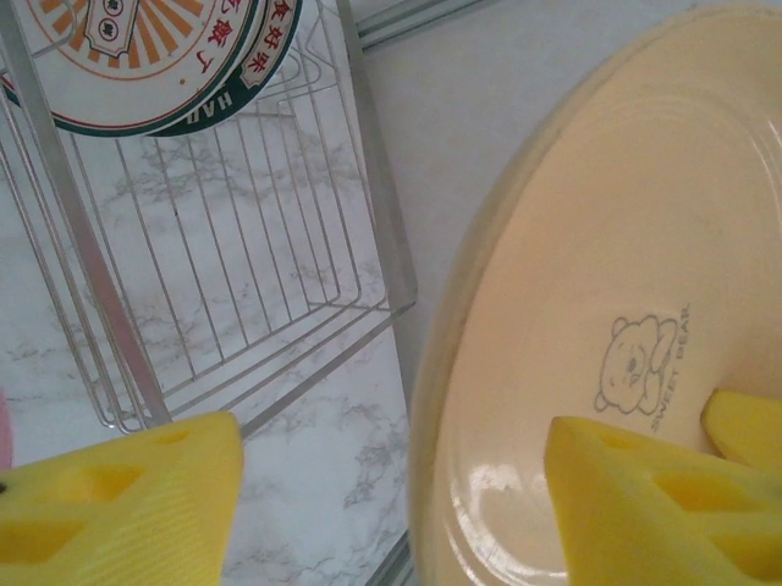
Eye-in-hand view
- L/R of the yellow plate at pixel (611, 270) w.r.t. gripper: right
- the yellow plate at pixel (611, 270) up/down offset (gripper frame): up: 11 millimeters
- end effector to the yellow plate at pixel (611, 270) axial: 54 millimeters
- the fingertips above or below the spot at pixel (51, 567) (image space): above
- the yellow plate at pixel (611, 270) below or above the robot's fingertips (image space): above
